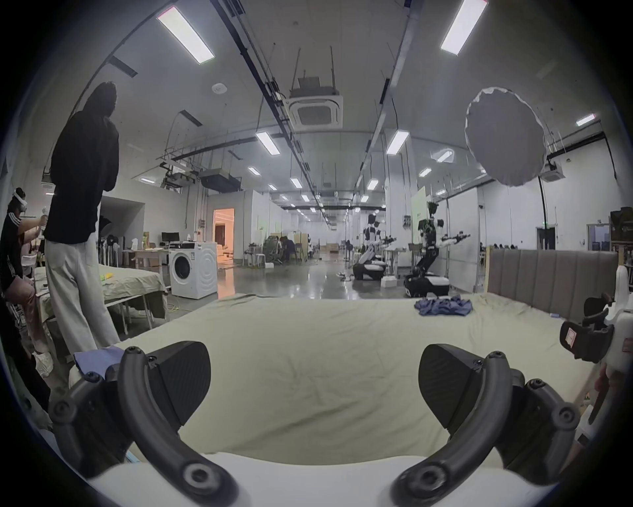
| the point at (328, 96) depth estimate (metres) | 2.45 |
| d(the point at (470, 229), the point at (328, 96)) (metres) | 3.28 |
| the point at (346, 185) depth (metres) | 8.79 |
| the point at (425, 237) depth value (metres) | 2.75 |
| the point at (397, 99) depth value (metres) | 4.05 |
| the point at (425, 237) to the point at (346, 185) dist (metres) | 6.82 |
